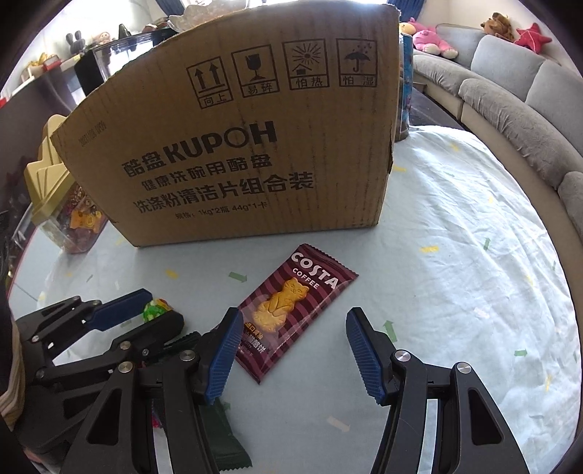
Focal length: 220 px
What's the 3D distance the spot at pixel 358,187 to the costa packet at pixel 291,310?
83 millimeters
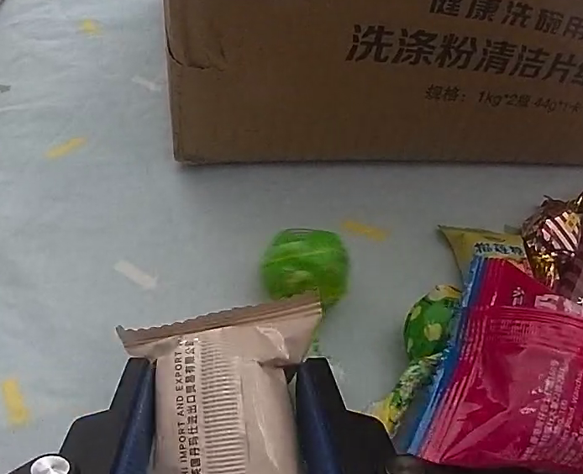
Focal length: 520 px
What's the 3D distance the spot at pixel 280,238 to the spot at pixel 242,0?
65 millimeters
